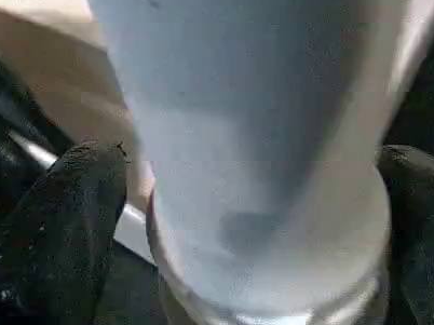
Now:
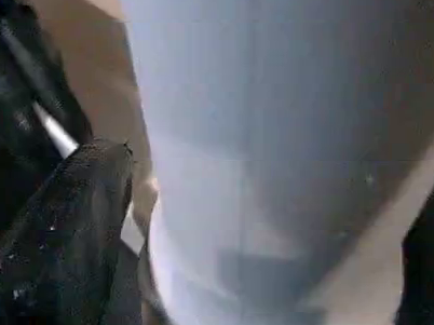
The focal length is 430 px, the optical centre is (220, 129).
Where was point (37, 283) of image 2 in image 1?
on the gripper
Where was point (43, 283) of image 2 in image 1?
on the gripper
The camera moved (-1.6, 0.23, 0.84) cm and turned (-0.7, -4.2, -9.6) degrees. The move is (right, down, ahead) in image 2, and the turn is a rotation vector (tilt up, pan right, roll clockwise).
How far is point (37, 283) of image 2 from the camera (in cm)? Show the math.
Same point in image 1: it moves with the camera, so can't triangulate
Estimated depth ≈ 5.6 cm
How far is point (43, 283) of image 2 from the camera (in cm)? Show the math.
Same point in image 1: it moves with the camera, so can't triangulate
Estimated depth ≈ 5.7 cm
